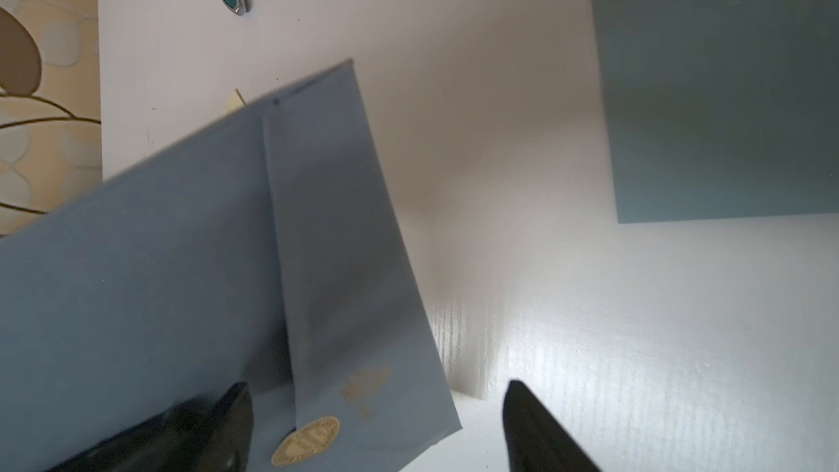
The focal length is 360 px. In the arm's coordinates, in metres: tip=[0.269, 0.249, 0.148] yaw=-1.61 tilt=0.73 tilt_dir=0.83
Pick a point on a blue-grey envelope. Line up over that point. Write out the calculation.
Blue-grey envelope: pixel (69, 302)
Where the gripper would land: (512, 289)
Offset right in the picture ≈ -0.031 m
Offset up in the picture ≈ 0.034 m (as if seen from straight overhead; perspective puts the point's pixel below the landing spot)
Picture right, in the arm's axes = (cos(yaw), sin(yaw)) = (cos(-1.61), sin(-1.61)) = (-0.039, -0.999)
Picture up, in the arm's axes = (-sin(yaw), cos(yaw)) = (0.999, -0.039)
Move = offset right × picture right + offset up × picture up = -0.031 × (-0.039, -0.999) + 0.034 × (0.999, -0.039) = (0.035, 0.030) m
Goal = tip + move = (0.269, 0.249) + (0.035, 0.030) = (0.304, 0.279) m
Distance to move = √(0.035² + 0.030²) = 0.046 m
Lined up before moving (within 0.02 m)? 0.046 ≥ 0.02, so no
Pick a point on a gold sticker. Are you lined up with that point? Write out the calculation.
Gold sticker: pixel (306, 440)
Where the gripper would land: (512, 289)
Offset right in the picture ≈ -0.044 m
Offset up in the picture ≈ -0.035 m
Picture right, in the arm's axes = (cos(yaw), sin(yaw)) = (cos(-1.61), sin(-1.61)) = (-0.039, -0.999)
Picture up, in the arm's axes = (-sin(yaw), cos(yaw)) = (0.999, -0.039)
Move = offset right × picture right + offset up × picture up = -0.044 × (-0.039, -0.999) + (-0.035) × (0.999, -0.039) = (-0.033, 0.045) m
Goal = tip + move = (0.269, 0.249) + (-0.033, 0.045) = (0.236, 0.294) m
Distance to move = √((-0.033)² + 0.045²) = 0.056 m
Lined up (within 0.02 m)? 0.056 ≥ 0.02, so no
